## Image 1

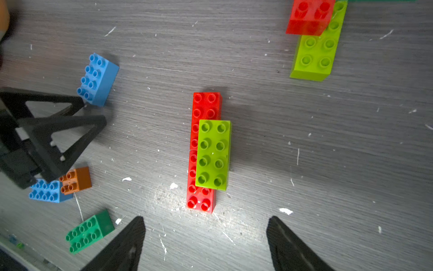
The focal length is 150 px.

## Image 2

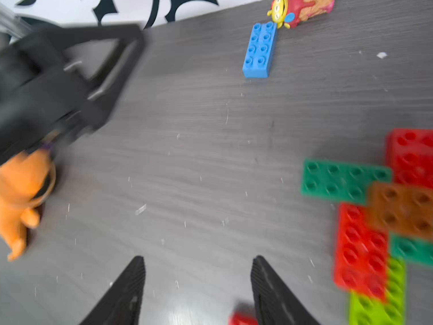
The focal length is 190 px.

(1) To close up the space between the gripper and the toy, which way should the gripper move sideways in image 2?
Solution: right
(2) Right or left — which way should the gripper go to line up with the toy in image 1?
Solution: left
